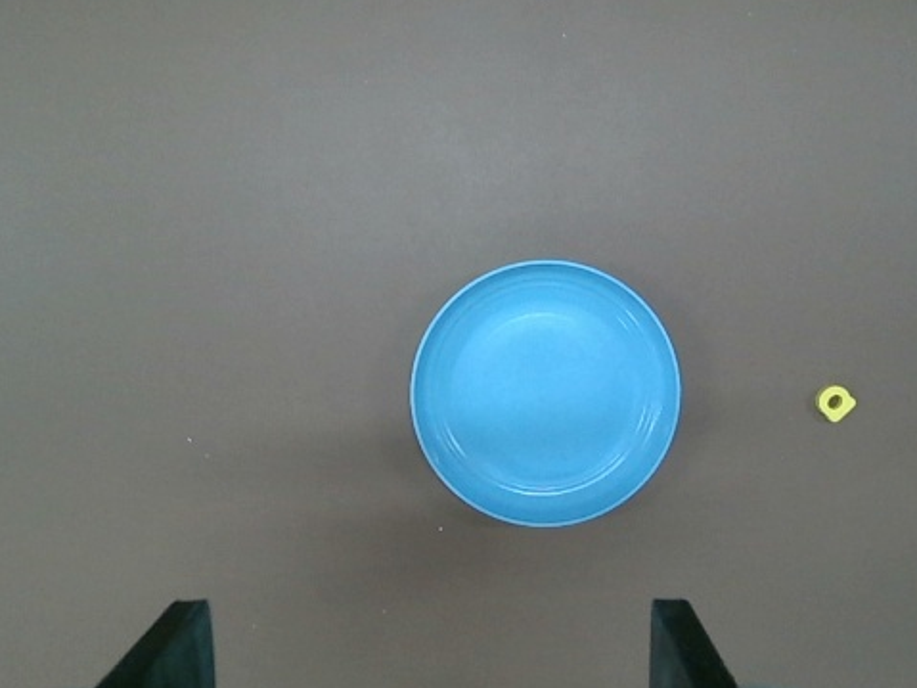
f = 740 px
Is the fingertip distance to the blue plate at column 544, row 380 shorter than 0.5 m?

yep

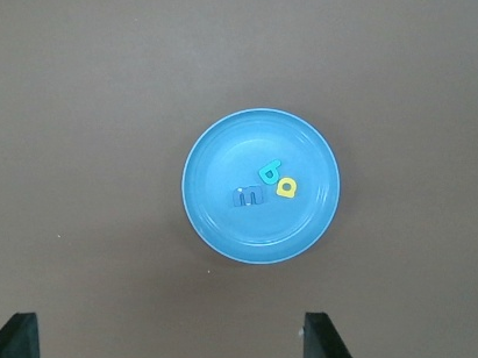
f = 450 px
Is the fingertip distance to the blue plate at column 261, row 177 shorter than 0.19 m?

nope

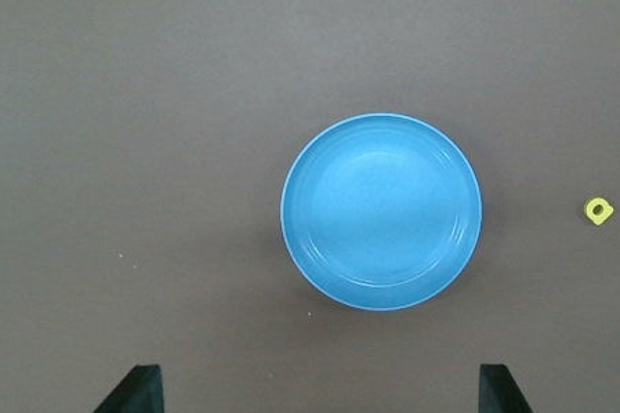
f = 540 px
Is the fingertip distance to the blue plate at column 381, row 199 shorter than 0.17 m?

nope

